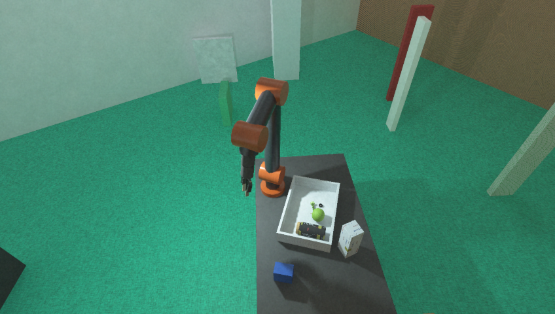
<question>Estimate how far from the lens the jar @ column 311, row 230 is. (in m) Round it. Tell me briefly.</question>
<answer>Its depth is about 1.4 meters.</answer>
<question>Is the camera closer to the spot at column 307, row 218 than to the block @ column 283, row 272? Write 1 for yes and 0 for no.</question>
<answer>0</answer>
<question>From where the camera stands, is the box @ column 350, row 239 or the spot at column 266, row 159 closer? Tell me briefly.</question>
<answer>It's the box @ column 350, row 239.</answer>
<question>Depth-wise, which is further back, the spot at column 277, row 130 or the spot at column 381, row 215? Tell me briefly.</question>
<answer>The farther one is the spot at column 381, row 215.</answer>
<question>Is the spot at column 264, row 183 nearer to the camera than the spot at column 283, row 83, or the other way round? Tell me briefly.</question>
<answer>It looks like the spot at column 283, row 83 is nearer.</answer>
